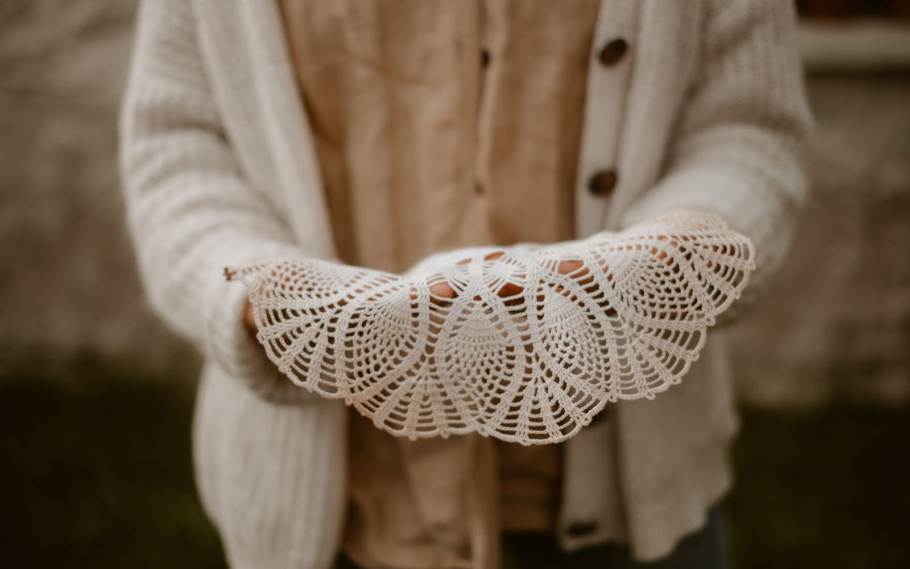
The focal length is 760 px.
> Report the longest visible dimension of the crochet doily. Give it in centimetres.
27.0
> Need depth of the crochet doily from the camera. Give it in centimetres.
43.4
